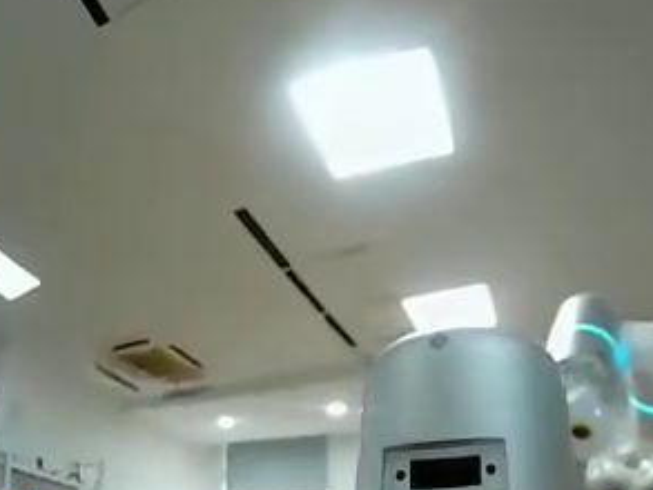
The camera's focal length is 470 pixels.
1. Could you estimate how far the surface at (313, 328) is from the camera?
About 360.9 centimetres.
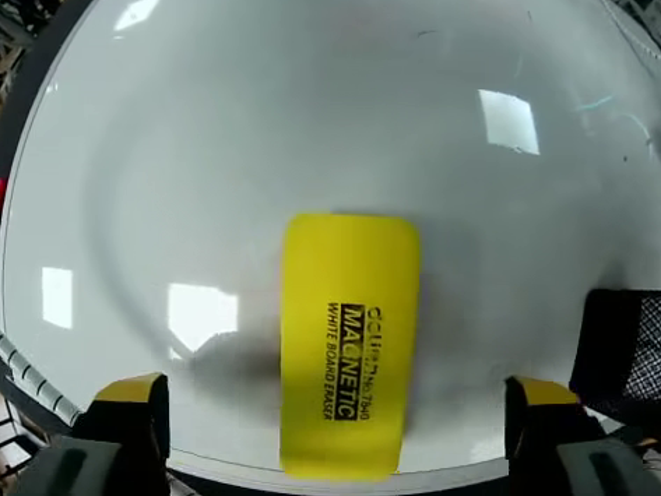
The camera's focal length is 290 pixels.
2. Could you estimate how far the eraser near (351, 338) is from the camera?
About 9.6 centimetres.
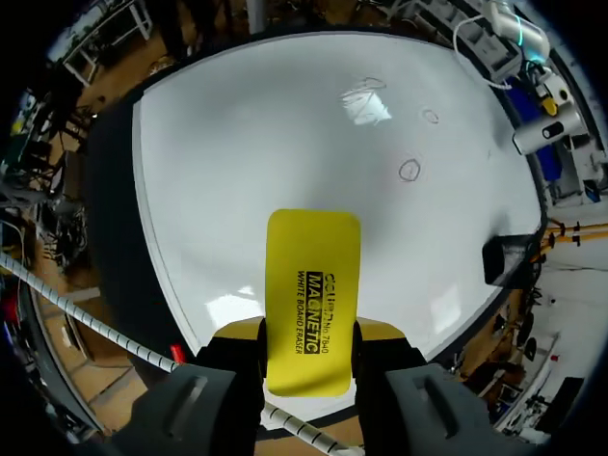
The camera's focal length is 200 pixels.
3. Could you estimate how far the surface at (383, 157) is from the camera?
About 23.3 centimetres.
